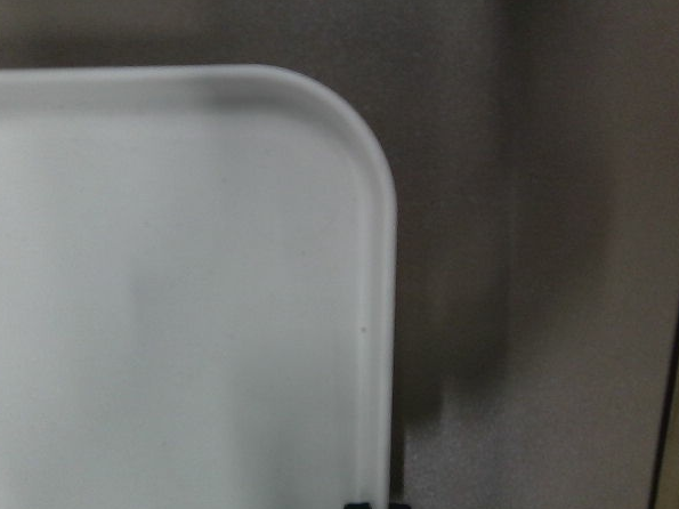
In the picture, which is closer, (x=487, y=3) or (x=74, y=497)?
(x=487, y=3)

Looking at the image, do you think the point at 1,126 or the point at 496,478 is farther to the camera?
the point at 496,478

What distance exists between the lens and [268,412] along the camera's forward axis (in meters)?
0.157

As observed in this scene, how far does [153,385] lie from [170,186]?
5.8 cm

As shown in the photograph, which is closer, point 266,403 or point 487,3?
point 487,3

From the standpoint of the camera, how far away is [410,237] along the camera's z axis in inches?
5.91

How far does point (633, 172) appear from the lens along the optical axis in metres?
0.143

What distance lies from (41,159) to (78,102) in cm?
1.9

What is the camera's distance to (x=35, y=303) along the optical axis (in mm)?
149

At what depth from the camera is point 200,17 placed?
140 mm

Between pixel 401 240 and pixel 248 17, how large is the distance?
7.3cm

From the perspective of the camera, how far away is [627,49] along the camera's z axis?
0.136m

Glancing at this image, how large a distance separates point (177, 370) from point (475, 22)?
126 mm

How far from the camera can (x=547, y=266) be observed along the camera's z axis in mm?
150

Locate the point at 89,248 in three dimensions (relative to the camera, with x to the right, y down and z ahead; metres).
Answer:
(-0.070, -0.002, 0.147)

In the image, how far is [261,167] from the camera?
0.474 feet

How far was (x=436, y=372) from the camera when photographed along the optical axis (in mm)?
158

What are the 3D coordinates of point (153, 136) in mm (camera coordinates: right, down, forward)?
(-50, -32, 142)

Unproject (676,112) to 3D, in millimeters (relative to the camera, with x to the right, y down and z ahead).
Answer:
(88, -37, 138)

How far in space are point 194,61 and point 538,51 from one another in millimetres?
91
